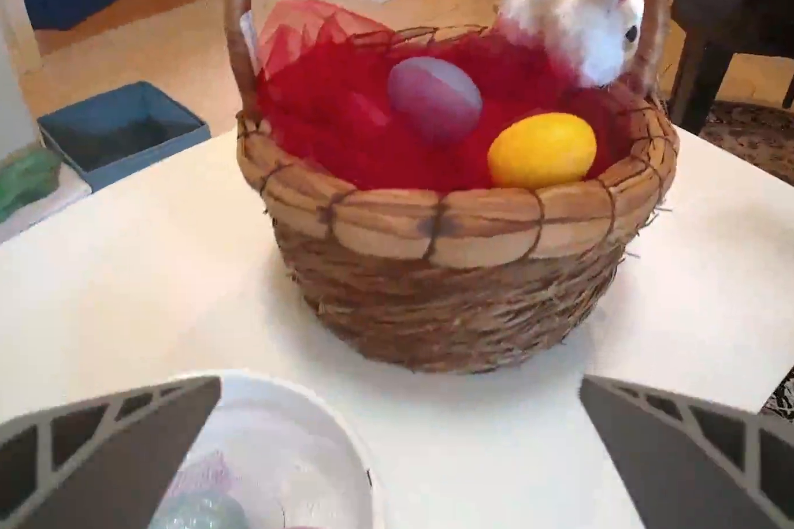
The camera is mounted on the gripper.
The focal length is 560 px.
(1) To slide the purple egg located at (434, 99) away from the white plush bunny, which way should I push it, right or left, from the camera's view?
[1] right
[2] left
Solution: [2] left
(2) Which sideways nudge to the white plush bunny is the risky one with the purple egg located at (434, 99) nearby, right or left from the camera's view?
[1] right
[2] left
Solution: [2] left
